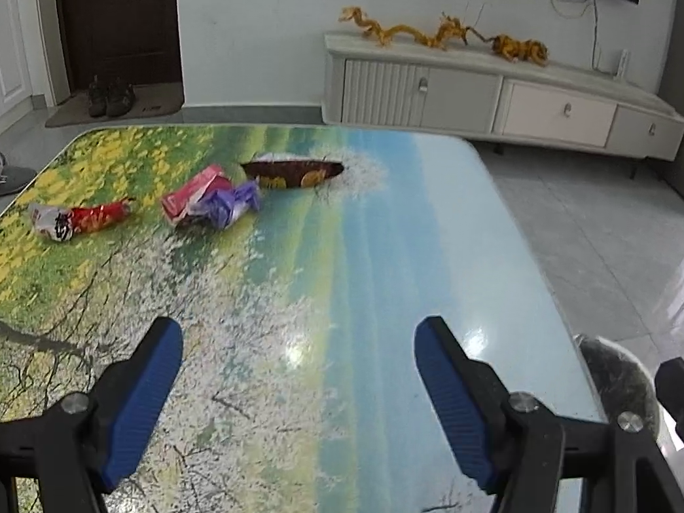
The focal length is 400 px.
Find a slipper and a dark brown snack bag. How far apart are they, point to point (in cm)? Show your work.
Slipper: pixel (0, 177), depth ≈ 124.1 cm
Dark brown snack bag: pixel (292, 173), depth ≈ 41.8 cm
Offset in the image plane ≈ 115.6 cm
Depth offset = 124.1 − 41.8 = 82.3 cm
Total distance = √(offset in the image plane² + depth offset²) = √(115.6² + 82.3²) = 141.9 cm
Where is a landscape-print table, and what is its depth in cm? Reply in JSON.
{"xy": [370, 272], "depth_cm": 33.0}
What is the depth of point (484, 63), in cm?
125.4
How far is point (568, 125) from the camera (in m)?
1.349
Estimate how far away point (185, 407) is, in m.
0.225
